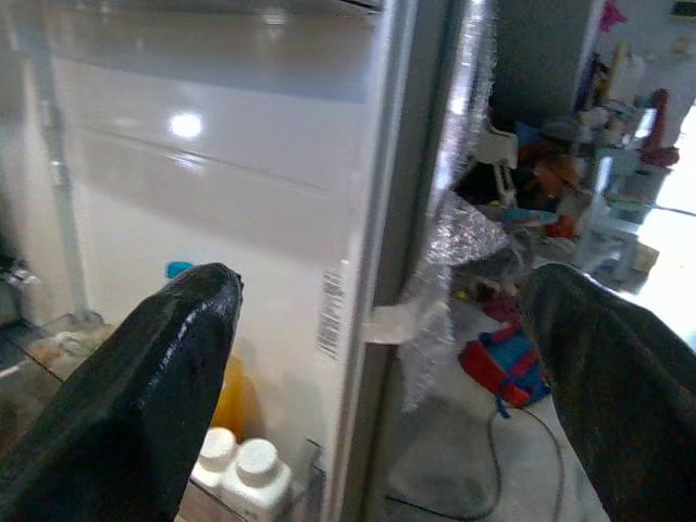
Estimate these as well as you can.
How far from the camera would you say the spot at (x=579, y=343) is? 8.0 cm.
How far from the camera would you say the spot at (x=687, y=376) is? 6.1 cm.
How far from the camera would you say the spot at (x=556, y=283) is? 9.0 cm.
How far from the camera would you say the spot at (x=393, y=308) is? 38.6 cm.
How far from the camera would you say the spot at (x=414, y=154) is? 34.7 cm.
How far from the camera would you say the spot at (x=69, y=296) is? 67.3 cm.
